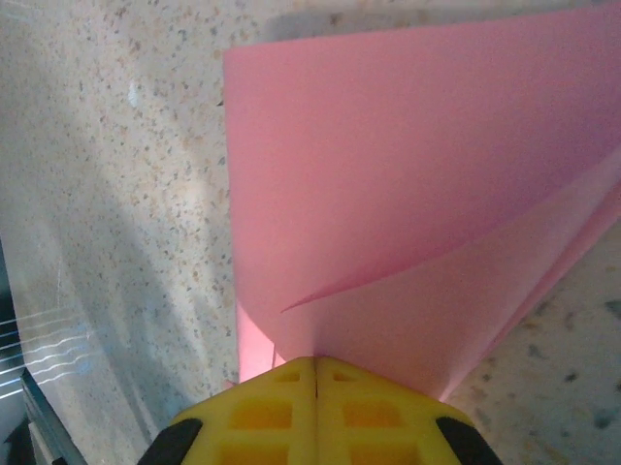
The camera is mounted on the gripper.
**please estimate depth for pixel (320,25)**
~84 mm

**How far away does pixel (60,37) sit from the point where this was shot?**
~205 mm

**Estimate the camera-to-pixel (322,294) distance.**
~88 mm

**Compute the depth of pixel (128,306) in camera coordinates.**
~197 mm

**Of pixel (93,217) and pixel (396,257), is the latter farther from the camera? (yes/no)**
no

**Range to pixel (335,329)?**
~86 mm

